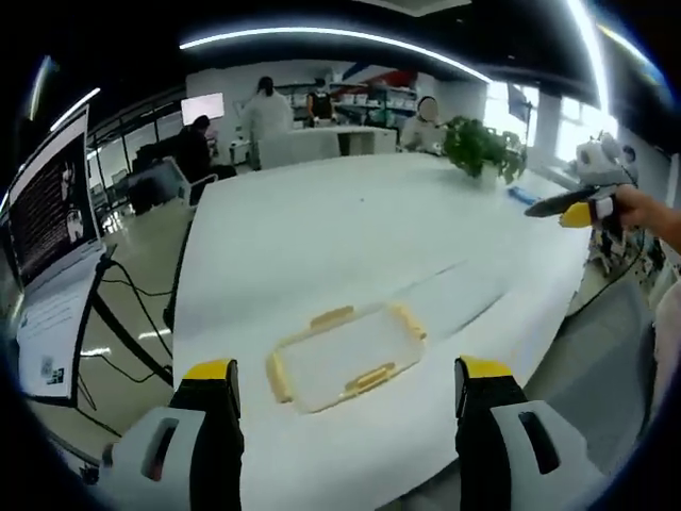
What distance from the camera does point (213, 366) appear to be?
8.5cm

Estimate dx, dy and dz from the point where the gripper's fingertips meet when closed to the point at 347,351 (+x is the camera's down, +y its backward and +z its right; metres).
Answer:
(0.070, -0.143, 0.002)

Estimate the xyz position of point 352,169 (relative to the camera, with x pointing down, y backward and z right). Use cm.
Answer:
(-37.4, -93.4, 2.2)

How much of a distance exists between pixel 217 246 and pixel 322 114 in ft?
12.976

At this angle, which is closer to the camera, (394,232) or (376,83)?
(394,232)

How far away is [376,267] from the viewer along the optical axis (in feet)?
1.314

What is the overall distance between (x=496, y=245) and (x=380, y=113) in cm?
453.9

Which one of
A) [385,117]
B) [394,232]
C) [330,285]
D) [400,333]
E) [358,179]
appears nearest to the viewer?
[400,333]

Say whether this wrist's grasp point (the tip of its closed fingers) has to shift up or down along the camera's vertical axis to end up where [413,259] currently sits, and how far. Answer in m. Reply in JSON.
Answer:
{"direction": "up", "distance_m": 0.044}

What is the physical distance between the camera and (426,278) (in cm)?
37.6

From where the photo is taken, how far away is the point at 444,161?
120.6 centimetres

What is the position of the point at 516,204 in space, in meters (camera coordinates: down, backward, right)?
(-0.202, -0.696, 0.670)

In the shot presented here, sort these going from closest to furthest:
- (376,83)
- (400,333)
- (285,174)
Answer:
(400,333) < (285,174) < (376,83)

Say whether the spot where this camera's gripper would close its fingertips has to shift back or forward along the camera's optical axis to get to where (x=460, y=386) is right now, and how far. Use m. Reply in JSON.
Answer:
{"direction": "back", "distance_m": 0.041}

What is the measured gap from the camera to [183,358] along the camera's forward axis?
0.773ft

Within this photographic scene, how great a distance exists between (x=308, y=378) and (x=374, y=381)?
0.078 metres

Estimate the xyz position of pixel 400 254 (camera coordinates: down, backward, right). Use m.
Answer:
(-0.002, -0.430, 0.102)

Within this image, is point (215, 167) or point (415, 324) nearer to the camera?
point (415, 324)

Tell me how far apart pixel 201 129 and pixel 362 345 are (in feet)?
8.025

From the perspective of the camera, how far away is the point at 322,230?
508 mm

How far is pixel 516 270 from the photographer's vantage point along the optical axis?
1.258 ft

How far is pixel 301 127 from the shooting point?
4.455 m

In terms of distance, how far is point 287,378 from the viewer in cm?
23.5

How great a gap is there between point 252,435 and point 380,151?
3526mm

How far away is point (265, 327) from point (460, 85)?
6532 mm

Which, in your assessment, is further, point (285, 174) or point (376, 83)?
point (376, 83)

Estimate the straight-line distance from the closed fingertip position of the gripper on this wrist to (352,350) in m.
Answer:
0.161
